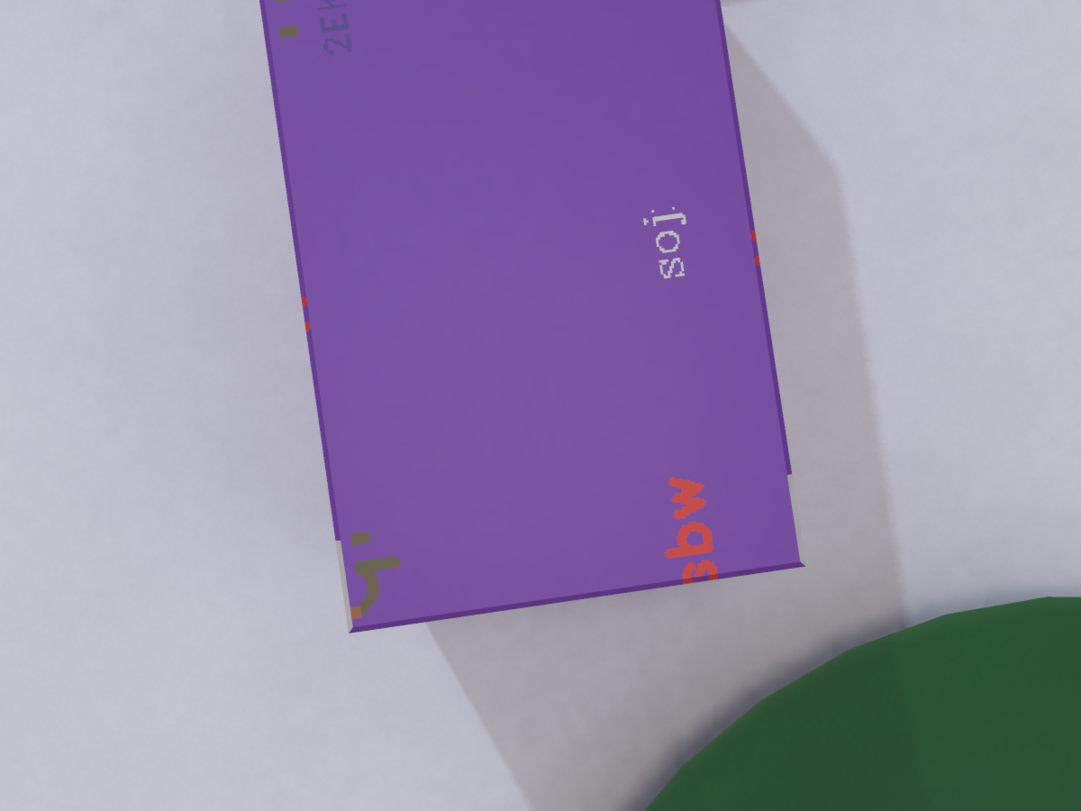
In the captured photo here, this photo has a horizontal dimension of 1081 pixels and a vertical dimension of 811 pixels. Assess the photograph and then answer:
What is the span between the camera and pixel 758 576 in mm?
281

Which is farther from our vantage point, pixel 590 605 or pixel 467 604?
pixel 590 605

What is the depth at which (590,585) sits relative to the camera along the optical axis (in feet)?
0.659

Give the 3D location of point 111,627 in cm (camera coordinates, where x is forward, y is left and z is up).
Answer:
(28.1, 8.0, -4.1)

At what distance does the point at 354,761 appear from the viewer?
280 millimetres

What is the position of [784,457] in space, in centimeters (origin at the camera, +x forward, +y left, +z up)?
(20.1, -3.3, -0.7)

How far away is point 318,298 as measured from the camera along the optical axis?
0.202 m

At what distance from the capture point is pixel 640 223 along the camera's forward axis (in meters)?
0.203

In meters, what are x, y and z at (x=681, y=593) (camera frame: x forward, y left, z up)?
(0.281, -0.026, -0.035)

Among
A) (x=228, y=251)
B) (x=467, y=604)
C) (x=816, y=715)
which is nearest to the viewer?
(x=467, y=604)

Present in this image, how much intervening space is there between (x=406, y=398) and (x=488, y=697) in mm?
96

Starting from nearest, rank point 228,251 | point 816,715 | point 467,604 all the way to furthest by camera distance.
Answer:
point 467,604, point 816,715, point 228,251

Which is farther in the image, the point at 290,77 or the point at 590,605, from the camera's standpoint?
the point at 590,605

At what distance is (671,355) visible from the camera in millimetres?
202

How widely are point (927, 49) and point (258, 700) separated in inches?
6.89

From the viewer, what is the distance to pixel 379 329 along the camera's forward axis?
0.663 feet

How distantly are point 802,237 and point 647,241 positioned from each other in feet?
0.291

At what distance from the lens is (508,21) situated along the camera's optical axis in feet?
0.668

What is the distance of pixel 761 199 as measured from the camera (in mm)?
284

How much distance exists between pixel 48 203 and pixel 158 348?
0.035 m

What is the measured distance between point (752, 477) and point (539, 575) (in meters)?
0.031

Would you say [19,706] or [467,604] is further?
[19,706]

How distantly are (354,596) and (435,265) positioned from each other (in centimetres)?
4.5
